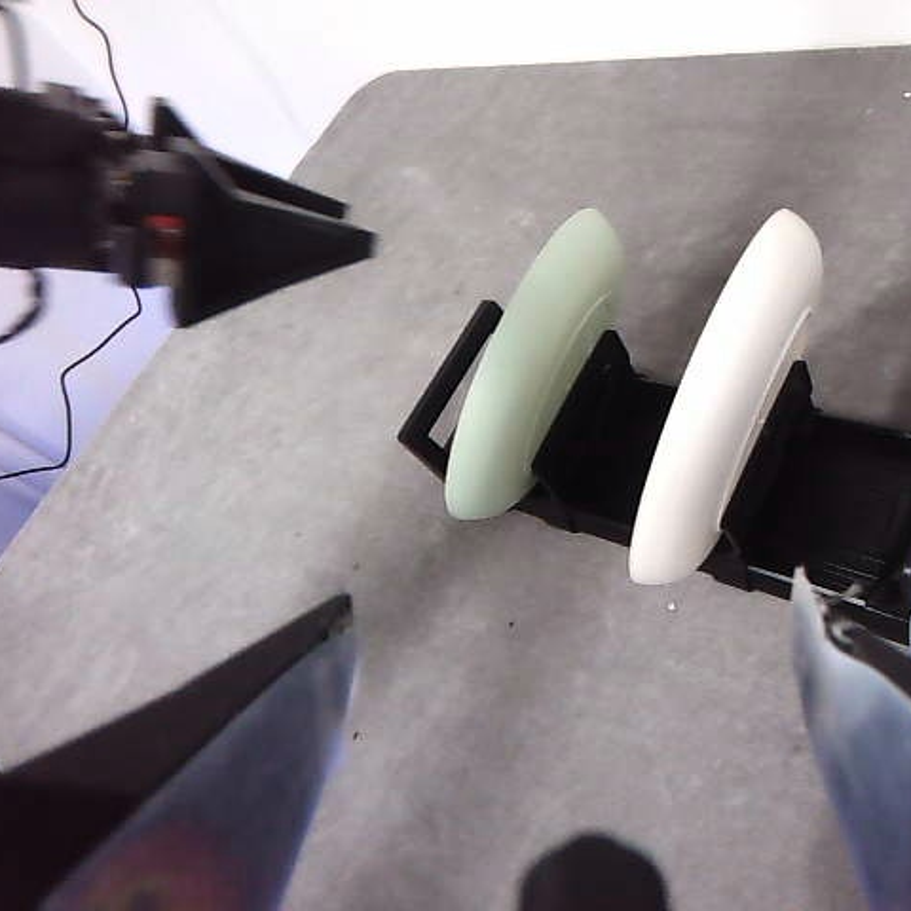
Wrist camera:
Operator: how far are the fingertips from the pale green plate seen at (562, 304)? Reply in plain English.
Robot: 320 millimetres, roughly.
